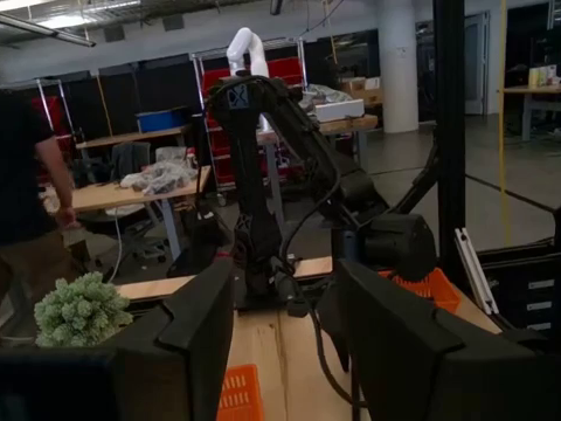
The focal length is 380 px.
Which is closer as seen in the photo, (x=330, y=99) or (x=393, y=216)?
(x=393, y=216)

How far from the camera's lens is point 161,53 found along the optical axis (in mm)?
4639

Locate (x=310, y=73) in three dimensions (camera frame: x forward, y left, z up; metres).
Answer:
(3.937, -0.299, 1.418)

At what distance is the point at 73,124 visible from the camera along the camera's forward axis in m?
4.12

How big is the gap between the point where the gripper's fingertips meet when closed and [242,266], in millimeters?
611

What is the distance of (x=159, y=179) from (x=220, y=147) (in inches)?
60.55

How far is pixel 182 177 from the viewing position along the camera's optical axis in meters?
2.21

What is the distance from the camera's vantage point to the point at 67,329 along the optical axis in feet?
1.81

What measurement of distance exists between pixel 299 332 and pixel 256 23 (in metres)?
4.78

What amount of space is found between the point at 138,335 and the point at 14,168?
1.53 m

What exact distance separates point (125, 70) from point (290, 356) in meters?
4.40

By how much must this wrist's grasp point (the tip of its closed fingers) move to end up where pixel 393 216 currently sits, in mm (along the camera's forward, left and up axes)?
(370, -136, 12)

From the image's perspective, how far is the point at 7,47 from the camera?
4.39 metres

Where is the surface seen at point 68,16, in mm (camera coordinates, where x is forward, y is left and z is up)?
(4330, 2526, 2302)

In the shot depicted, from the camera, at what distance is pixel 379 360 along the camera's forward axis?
0.264ft

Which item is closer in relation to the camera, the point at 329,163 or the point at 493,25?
the point at 329,163

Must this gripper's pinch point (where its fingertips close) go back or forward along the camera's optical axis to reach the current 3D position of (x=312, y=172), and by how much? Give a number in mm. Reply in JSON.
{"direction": "forward", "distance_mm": 411}

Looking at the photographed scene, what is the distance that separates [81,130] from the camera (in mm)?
4127

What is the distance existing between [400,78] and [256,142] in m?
4.78

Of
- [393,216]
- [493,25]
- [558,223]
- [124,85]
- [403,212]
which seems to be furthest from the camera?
[493,25]

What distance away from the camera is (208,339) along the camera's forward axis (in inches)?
2.82

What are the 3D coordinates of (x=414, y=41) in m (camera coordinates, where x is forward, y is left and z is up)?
(4.846, -1.670, 2.122)

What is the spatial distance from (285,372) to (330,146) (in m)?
0.33

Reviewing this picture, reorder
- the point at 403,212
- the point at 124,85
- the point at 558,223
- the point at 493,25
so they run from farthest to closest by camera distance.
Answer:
the point at 493,25
the point at 124,85
the point at 558,223
the point at 403,212

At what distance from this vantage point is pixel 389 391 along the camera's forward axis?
76 millimetres

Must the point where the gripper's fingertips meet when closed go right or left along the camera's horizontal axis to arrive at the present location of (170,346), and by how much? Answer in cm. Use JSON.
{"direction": "left", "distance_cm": 2.1}

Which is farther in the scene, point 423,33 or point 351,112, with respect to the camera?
point 423,33
